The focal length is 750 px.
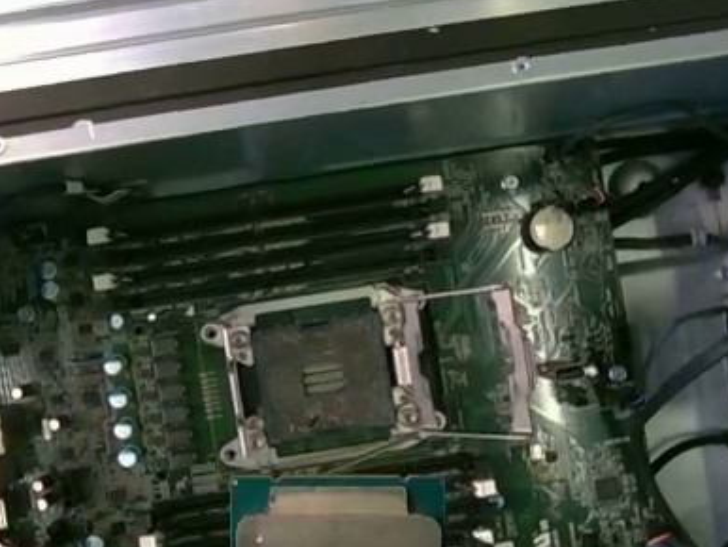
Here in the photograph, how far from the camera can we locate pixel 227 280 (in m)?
0.336

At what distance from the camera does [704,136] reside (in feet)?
1.232

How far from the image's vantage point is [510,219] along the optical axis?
353 mm

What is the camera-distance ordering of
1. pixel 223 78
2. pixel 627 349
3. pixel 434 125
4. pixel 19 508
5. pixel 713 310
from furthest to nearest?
pixel 713 310 > pixel 627 349 > pixel 19 508 > pixel 434 125 > pixel 223 78

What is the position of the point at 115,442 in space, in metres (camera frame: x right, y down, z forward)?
(-0.112, 0.076, 0.327)

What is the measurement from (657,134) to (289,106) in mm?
248

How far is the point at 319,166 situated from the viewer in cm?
33.2

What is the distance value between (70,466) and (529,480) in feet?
0.686

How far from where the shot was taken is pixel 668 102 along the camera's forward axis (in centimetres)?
31.2

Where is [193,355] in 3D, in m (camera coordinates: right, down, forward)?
(-0.077, 0.037, 0.333)

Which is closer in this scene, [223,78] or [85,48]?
[223,78]

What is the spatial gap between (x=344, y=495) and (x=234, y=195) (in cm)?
20.7

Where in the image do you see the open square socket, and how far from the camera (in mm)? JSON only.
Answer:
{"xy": [327, 376], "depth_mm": 338}

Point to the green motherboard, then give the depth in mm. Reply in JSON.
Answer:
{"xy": [55, 395], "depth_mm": 326}

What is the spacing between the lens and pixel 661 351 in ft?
1.225

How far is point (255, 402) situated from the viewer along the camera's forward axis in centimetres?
33.5

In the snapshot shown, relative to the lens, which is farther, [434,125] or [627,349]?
[627,349]

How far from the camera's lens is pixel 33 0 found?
1.152 ft

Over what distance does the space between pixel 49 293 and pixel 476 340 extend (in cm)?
19.4
